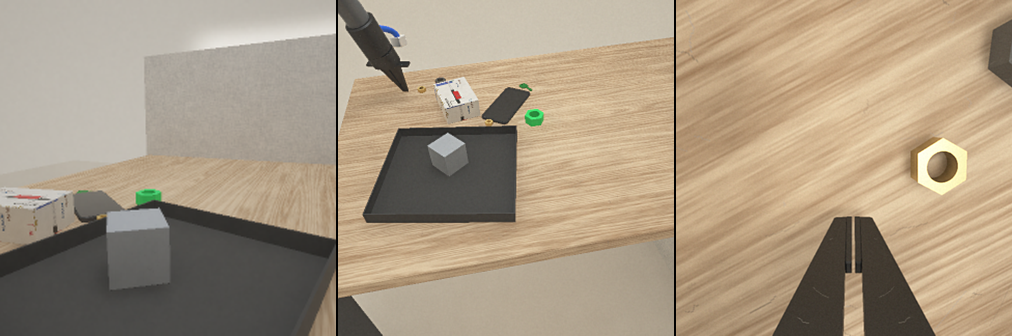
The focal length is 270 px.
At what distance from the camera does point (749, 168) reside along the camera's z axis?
111 millimetres

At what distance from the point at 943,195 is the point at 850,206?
0.041 m

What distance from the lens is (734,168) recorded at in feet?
0.362

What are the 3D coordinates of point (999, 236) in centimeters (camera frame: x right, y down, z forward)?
(7.1, 3.1, 12.2)

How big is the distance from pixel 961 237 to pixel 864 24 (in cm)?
9.8

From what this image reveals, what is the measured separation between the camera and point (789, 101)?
10.7 cm

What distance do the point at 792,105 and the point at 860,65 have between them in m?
0.031

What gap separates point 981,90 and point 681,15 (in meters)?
0.117

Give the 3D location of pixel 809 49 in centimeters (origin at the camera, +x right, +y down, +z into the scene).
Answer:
(-1.3, -4.5, 10.5)

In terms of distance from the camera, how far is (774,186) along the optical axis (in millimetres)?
113

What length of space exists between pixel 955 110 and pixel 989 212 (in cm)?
4.8

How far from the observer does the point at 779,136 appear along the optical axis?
0.109 metres

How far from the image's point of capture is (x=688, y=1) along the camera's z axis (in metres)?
0.100

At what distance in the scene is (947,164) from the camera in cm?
11.4

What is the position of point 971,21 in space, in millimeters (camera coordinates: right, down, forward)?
(50, -57, 106)

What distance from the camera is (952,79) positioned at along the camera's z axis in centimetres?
11.0

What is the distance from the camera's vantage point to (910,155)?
0.113 meters

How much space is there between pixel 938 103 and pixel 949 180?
0.103 ft
